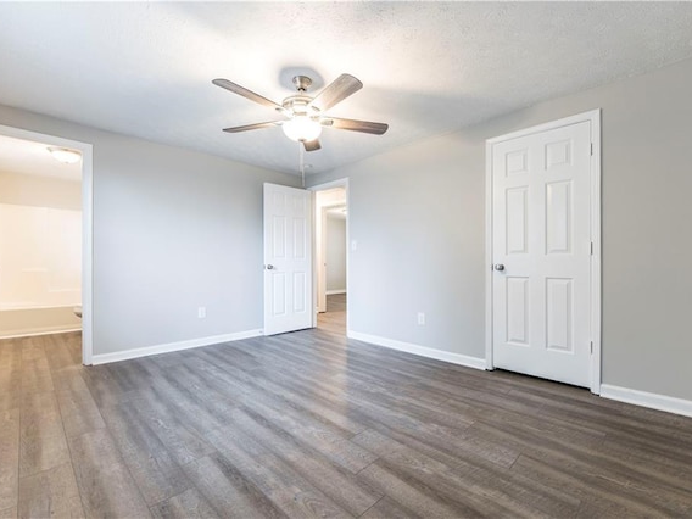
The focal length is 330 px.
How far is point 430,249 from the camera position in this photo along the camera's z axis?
3444 mm

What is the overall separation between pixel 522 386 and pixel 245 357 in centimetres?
262

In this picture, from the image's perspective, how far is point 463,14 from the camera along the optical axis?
1691 millimetres

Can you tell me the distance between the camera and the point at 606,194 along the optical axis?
2375mm

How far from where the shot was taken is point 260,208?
4.53 m

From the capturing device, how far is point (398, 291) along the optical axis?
377 centimetres

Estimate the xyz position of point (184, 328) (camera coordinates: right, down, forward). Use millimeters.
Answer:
(-1876, 804, 3865)

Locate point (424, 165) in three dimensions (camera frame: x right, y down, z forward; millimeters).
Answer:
(855, -1018, 3510)

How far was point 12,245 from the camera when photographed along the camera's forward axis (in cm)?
504

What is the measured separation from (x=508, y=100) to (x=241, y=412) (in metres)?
3.10

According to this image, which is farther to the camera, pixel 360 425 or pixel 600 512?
pixel 360 425

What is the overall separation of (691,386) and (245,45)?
3519 mm

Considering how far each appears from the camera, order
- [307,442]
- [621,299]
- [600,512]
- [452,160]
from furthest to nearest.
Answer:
[452,160] > [621,299] > [307,442] > [600,512]

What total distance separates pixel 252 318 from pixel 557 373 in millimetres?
3484

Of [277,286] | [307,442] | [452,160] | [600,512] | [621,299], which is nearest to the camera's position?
[600,512]

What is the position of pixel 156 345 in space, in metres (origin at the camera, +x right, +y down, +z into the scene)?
(-2.07, 0.94, 3.65)

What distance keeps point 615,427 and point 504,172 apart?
2.05 m

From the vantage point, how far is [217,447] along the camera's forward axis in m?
1.79

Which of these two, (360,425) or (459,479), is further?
(360,425)

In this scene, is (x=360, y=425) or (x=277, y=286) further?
(x=277, y=286)

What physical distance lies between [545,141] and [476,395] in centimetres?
212

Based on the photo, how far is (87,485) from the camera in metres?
1.50

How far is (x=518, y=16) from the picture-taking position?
171 centimetres
